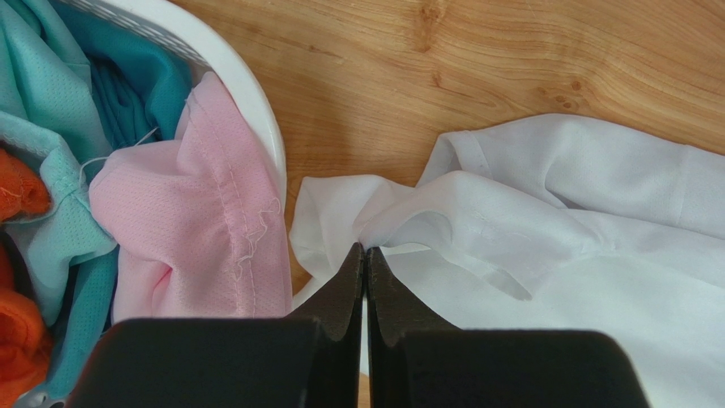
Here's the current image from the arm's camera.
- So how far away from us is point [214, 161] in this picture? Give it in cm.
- 13.2 centimetres
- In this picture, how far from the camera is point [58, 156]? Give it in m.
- 0.129 metres
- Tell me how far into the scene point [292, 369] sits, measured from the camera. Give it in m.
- 0.031 metres
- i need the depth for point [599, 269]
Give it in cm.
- 22.0 centimetres
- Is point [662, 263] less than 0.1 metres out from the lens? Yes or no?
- No
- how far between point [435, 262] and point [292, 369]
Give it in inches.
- 8.2 inches
